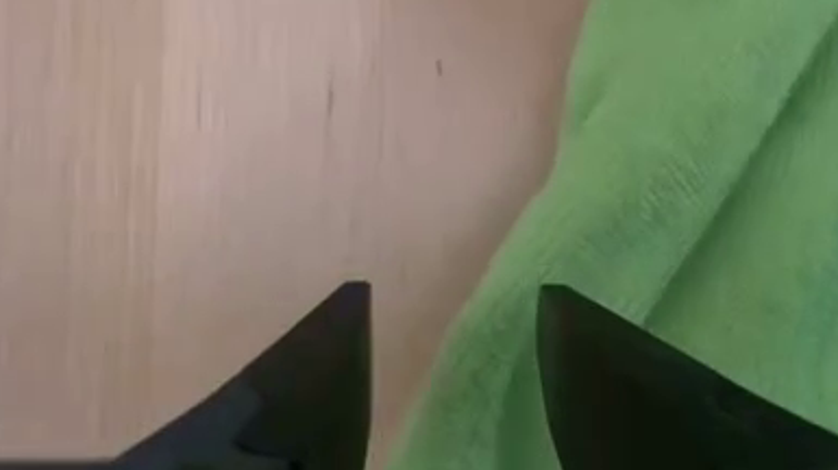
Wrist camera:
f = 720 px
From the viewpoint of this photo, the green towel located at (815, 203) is 155 millimeters away.
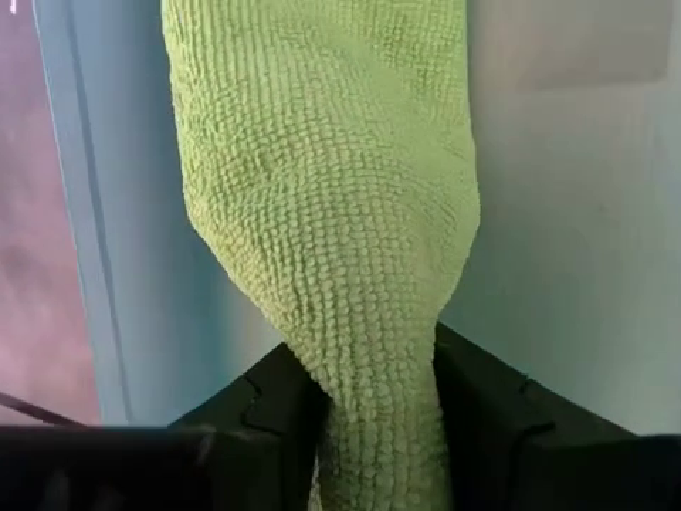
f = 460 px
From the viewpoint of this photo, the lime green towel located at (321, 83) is 100 millimeters away.
